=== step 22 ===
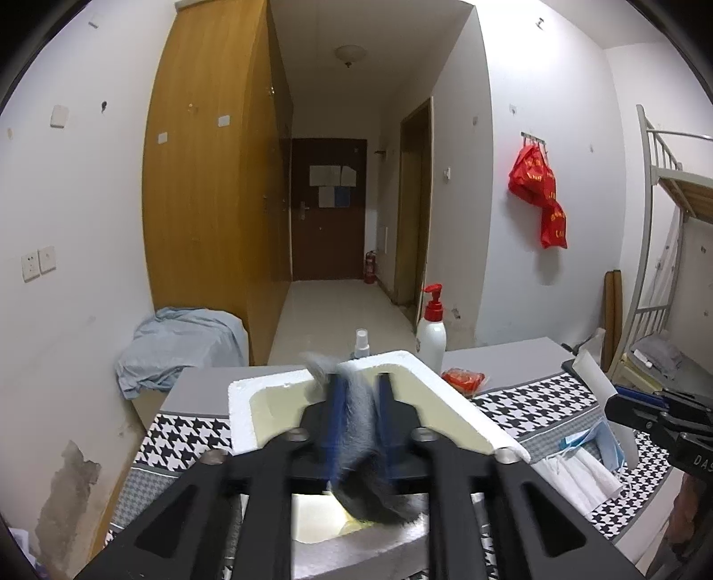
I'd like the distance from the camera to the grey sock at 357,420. 0.098 m
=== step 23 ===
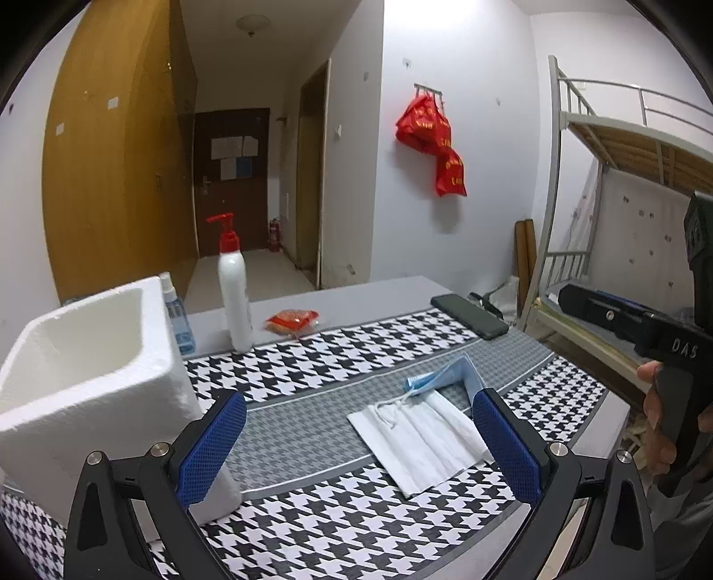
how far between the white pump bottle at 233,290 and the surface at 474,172 1.747 m
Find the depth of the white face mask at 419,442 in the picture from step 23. 0.259 m
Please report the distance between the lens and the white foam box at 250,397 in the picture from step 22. 0.202 m
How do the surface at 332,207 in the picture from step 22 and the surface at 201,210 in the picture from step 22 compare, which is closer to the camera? the surface at 201,210 in the picture from step 22
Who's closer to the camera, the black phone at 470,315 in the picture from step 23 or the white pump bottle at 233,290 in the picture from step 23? the white pump bottle
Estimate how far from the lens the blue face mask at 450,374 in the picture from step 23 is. 0.324 m
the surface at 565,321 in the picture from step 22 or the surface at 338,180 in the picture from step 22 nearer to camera the surface at 565,321 in the picture from step 22
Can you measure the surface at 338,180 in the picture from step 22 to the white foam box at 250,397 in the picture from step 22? 3.774 m
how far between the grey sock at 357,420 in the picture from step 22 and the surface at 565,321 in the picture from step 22 2.145 m
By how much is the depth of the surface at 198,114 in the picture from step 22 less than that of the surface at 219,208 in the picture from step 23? 2.251 m
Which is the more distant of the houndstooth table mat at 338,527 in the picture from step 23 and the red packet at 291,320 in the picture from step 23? the red packet
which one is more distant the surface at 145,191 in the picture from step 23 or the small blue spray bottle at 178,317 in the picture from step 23 the surface at 145,191 in the picture from step 23
